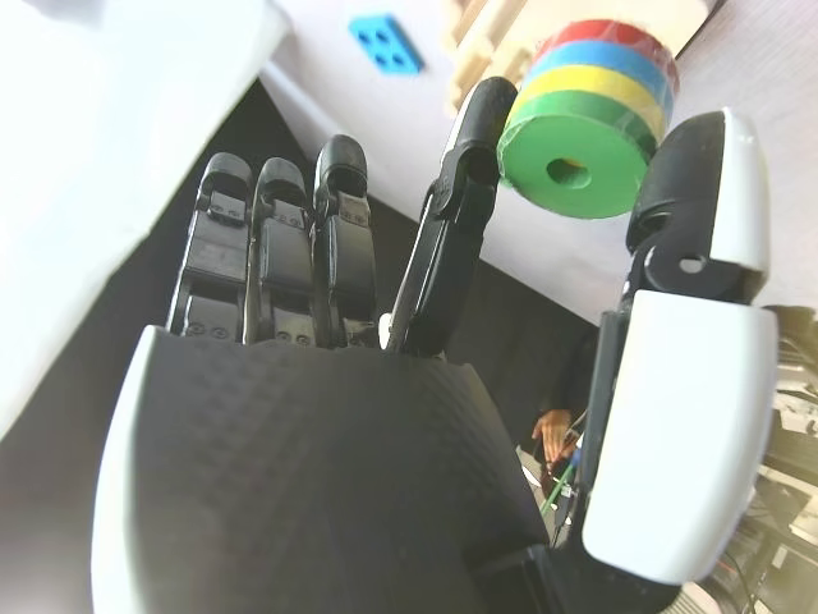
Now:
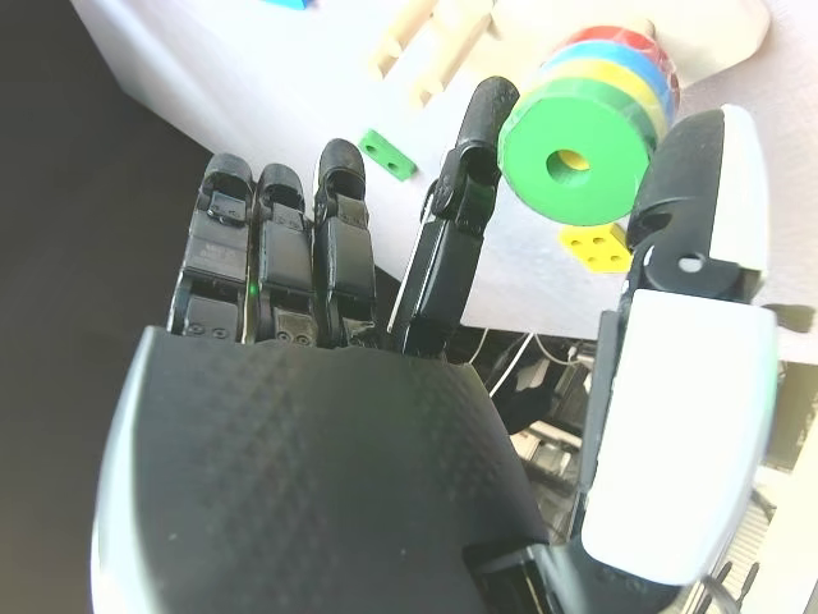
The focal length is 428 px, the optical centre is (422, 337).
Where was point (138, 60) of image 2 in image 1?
[317, 131]
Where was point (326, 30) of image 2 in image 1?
[441, 83]
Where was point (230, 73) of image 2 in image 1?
[380, 128]
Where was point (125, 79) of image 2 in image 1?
[308, 147]
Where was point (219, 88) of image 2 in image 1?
[372, 142]
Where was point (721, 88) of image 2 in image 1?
[736, 63]
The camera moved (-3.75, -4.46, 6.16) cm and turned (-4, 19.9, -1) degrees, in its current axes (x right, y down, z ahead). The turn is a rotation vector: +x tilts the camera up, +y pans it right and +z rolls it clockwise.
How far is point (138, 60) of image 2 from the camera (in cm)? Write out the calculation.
Same point in image 1: (317, 131)
Lens distortion: too large to triangulate
Depth by eye ≈ 44.2 cm
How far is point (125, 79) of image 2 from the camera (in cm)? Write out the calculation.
Same point in image 1: (308, 147)
Lens distortion: too large to triangulate
Depth by eye ≈ 52.9 cm
